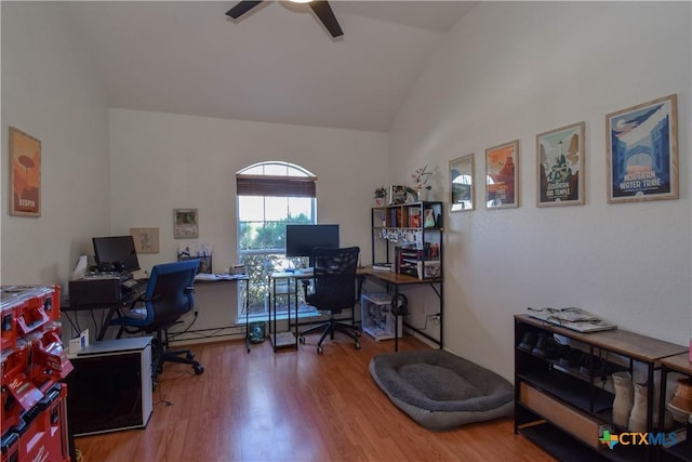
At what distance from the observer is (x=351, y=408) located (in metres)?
2.45

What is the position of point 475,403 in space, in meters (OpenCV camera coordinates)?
(0.86, 1.15, 2.25)

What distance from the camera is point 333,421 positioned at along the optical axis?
229cm

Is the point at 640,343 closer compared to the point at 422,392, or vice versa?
the point at 640,343

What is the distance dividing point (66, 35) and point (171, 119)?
45.5 inches

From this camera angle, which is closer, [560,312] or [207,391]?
[560,312]

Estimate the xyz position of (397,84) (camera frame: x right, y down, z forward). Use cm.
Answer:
(59, -167, 387)

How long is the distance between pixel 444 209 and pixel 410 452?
2165 mm

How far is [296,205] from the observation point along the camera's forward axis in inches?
168

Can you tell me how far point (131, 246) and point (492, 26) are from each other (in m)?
3.81

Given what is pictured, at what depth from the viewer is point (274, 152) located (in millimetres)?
4094

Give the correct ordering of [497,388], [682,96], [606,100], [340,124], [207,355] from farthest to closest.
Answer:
[340,124] > [207,355] > [497,388] > [606,100] > [682,96]

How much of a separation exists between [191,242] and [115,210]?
2.67 feet

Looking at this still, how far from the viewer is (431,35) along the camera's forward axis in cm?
336

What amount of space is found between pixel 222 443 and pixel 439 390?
156cm

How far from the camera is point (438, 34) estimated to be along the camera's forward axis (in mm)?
3348

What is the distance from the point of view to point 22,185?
2061 mm

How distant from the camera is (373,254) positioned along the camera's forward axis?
14.8ft

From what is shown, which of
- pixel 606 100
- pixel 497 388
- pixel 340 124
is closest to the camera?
pixel 606 100

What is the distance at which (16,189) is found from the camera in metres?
2.01

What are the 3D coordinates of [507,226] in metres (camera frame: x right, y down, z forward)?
(1.27, -0.03, 2.65)

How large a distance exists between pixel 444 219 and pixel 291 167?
1997mm

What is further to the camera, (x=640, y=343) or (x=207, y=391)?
(x=207, y=391)
